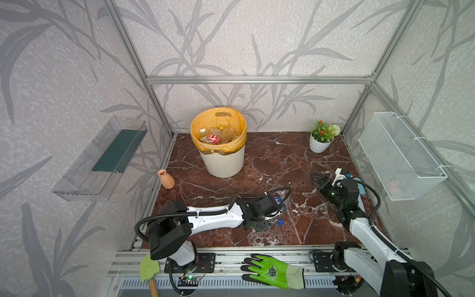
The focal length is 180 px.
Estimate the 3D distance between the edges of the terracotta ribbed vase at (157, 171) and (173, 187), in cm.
11.8
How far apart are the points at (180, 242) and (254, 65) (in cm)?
83.6
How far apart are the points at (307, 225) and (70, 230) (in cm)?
88.8
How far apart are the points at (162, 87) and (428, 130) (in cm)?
124.1
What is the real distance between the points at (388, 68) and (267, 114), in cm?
64.6
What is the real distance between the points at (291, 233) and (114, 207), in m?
0.78
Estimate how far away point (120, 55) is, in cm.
80.3
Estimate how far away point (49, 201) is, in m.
0.52
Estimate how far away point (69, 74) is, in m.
0.58
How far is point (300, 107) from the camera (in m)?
1.12
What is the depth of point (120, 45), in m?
0.80
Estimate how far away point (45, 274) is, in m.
0.51
